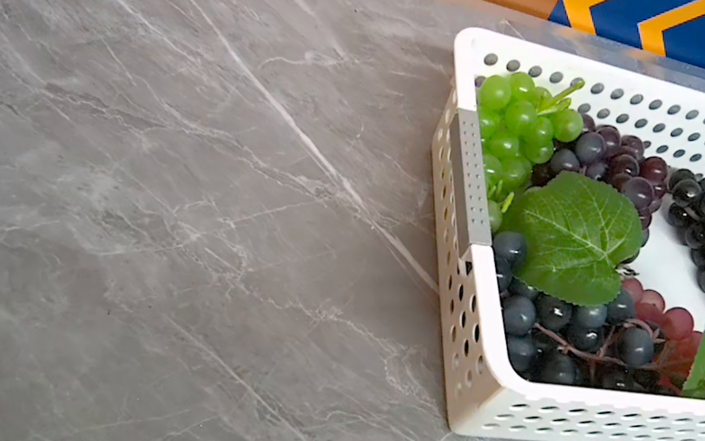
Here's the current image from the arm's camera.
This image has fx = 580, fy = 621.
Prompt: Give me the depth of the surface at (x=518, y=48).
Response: 348 mm.

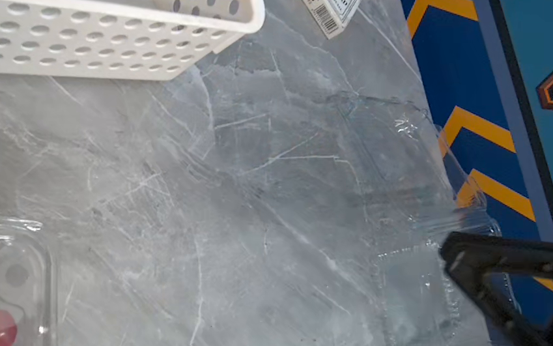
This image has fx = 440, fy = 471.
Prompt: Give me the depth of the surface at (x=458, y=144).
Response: 680 mm.

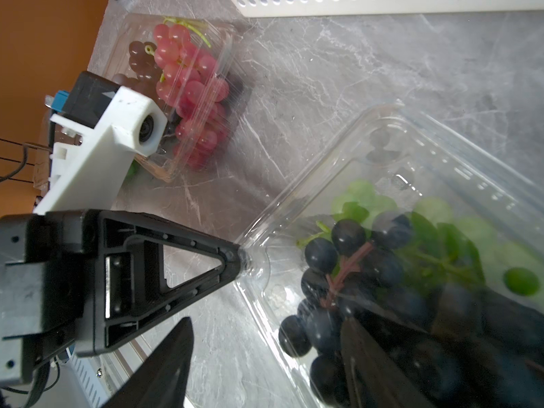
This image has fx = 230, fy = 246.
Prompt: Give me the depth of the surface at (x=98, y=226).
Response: 115 mm.

